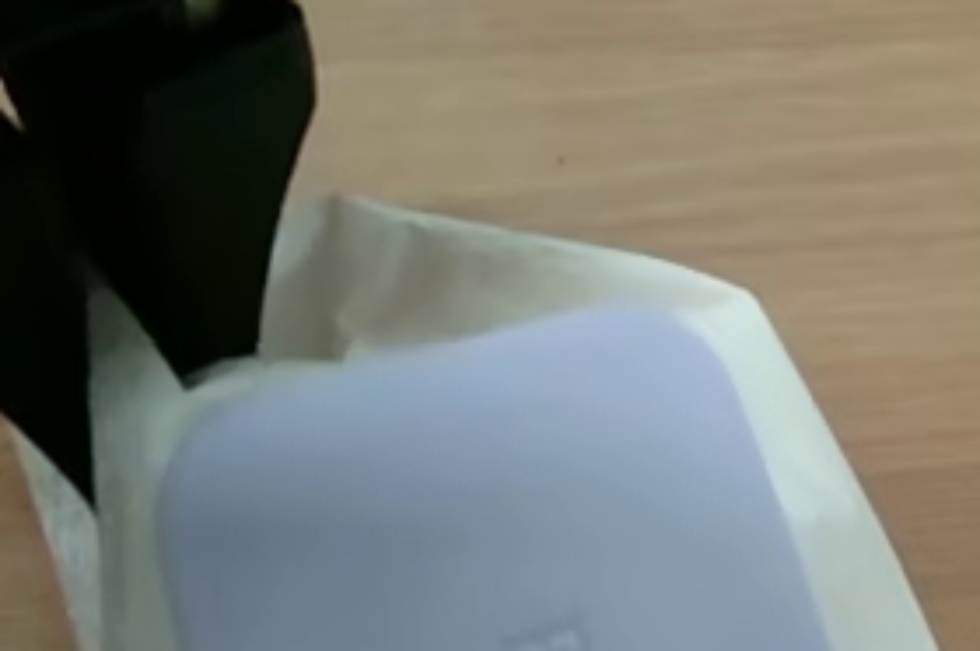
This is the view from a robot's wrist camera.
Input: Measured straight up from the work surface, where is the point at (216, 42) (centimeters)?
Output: 9.9 centimeters
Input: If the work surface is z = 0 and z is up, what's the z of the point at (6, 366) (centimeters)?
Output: 7.5 centimeters
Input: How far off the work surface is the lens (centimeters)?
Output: 22.9 centimeters
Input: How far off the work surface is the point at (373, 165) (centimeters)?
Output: 0.0 centimeters
